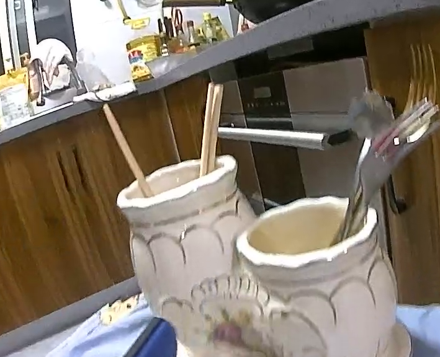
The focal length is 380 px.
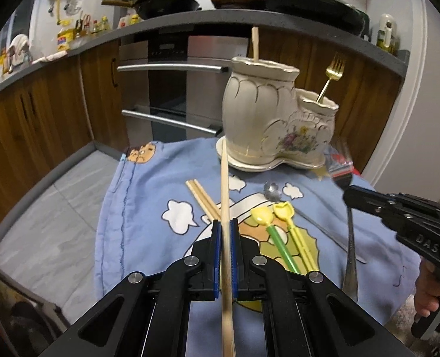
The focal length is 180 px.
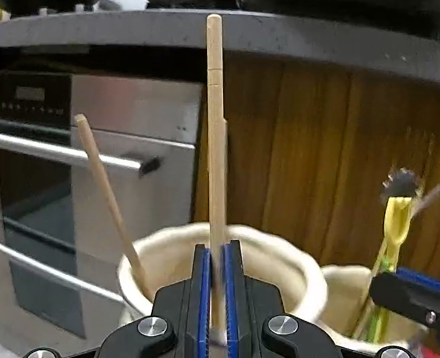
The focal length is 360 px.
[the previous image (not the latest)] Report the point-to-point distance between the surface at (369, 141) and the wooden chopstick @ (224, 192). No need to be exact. Measured in 3D, the distance from the surface at (369, 141) to the wooden chopstick @ (224, 192) is 0.5 m.
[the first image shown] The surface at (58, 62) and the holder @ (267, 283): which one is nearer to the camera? Comparing how far the surface at (58, 62) and the holder @ (267, 283) are from the camera, the nearer is the holder @ (267, 283).
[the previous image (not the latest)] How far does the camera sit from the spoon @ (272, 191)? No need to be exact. The distance between the lens and the spoon @ (272, 191) is 0.2 m.
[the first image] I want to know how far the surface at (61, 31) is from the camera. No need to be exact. Along the camera's viewing axis, the surface at (61, 31) is 1.8 m out.
